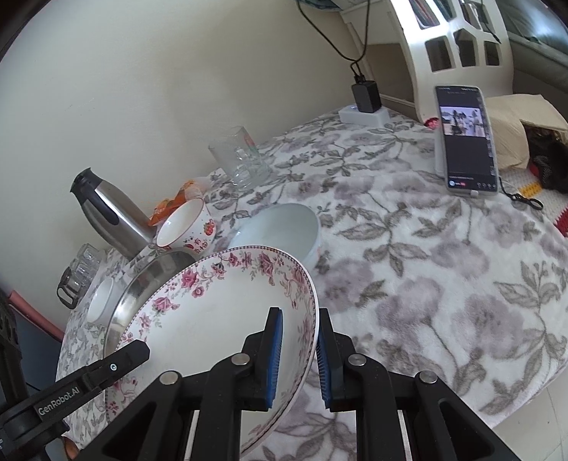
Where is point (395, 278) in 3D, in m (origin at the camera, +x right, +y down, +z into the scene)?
(0.111, 0.047, 0.211)

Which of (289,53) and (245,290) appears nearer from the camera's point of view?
(245,290)

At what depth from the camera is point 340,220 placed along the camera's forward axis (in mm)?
297

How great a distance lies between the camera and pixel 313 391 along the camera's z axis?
169 millimetres

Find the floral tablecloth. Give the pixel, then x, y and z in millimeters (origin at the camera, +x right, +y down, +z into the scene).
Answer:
[443,289], at (150, 52, 179)

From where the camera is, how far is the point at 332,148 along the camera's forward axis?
0.44 m

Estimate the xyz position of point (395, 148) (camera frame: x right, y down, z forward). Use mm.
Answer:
(188, -145, 355)

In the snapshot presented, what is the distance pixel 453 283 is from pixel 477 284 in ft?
0.09

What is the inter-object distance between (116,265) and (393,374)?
0.77 metres

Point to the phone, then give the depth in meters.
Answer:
(466,140), 0.219 meters

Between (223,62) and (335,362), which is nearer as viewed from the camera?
(335,362)

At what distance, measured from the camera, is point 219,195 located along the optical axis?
1.648 feet

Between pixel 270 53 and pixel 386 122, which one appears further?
pixel 270 53

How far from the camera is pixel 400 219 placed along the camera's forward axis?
25.5cm

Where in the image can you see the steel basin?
(153,285)

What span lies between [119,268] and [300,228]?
58.8 cm

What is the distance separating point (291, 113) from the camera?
0.62 meters

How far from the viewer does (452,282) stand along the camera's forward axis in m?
0.18

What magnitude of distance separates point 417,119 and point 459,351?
1.530ft

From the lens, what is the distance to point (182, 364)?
15.6 centimetres
